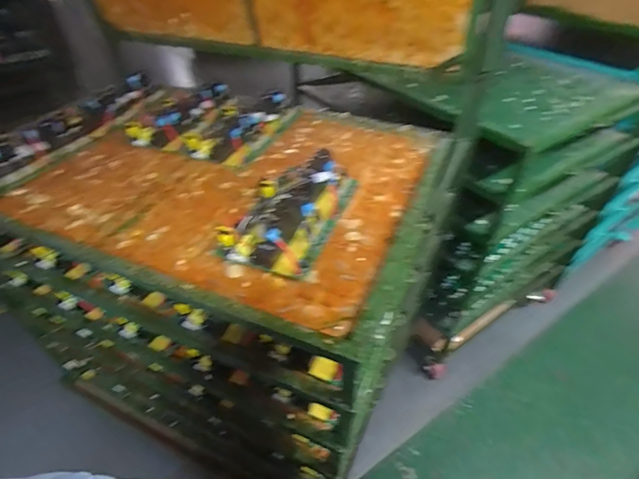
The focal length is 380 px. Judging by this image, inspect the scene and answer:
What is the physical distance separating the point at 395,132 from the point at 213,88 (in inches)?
16.10

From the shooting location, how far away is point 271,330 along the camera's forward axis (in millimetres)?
434

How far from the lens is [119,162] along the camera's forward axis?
2.382 feet

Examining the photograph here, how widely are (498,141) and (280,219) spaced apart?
497 mm

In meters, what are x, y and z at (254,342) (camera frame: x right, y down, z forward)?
(-0.093, 0.147, 0.547)

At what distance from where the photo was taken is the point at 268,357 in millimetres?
537

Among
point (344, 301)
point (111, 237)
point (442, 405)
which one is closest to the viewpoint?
point (344, 301)

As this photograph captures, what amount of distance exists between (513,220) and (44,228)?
0.977 meters

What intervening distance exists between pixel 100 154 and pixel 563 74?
3.963ft

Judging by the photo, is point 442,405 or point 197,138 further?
point 442,405

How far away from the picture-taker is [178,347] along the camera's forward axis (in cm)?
68.1

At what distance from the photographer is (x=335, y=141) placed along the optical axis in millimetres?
780

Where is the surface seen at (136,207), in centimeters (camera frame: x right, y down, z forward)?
(-29.8, -5.2, 62.3)

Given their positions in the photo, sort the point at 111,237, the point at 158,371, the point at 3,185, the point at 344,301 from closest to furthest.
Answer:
the point at 344,301, the point at 111,237, the point at 3,185, the point at 158,371

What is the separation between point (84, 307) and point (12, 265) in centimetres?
14.2

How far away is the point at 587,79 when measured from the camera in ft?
3.469

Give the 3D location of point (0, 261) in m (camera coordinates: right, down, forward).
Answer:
(-0.579, 0.040, 0.698)

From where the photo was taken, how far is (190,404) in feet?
2.677

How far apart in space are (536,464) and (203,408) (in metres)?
0.934

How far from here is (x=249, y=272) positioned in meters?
0.506

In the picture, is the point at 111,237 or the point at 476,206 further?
the point at 476,206

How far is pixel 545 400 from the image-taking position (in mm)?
1234

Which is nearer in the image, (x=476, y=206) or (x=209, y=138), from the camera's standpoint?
(x=209, y=138)
